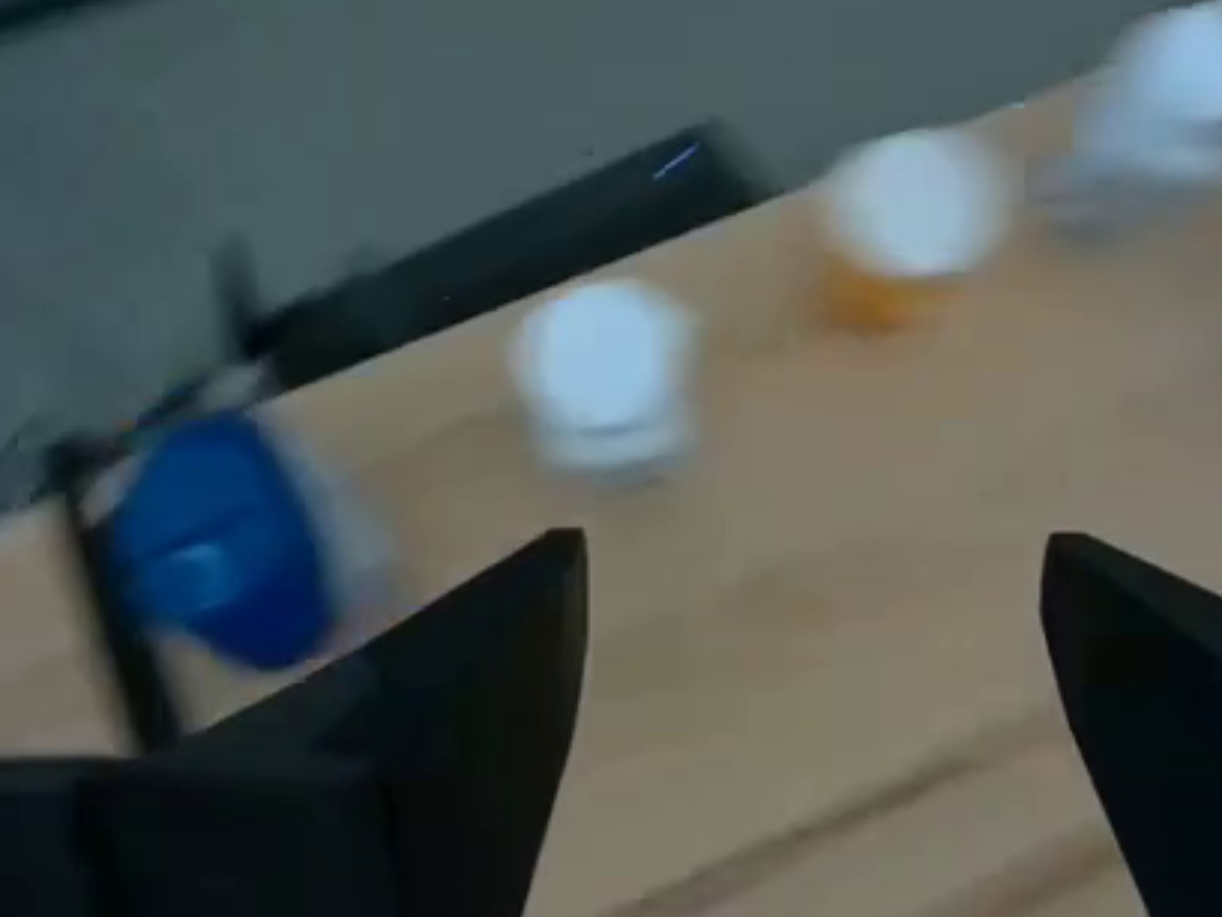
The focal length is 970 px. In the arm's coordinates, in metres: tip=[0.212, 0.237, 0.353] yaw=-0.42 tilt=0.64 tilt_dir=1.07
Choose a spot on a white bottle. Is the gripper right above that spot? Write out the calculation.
White bottle: at (600, 349)
Spot straight below the gripper: (738, 661)
Offset right in the picture ≈ -0.040 m
Offset up in the picture ≈ 0.074 m
Picture right, in the arm's axes = (cos(yaw), sin(yaw)) = (cos(-0.42), sin(-0.42)) = (0.913, -0.408)
Picture up, in the arm's axes = (-sin(yaw), cos(yaw)) = (0.408, 0.913)
Move = offset right × picture right + offset up × picture up = -0.040 × (0.913, -0.408) + 0.074 × (0.408, 0.913) = (-0.006, 0.084) m
Goal = tip + move = (0.212, 0.237) + (-0.006, 0.084) = (0.206, 0.321) m
Length of the move = √((-0.006)² + 0.084²) = 0.084 m
Lined up (within 0.02 m)? 0.084 ≥ 0.02, so no
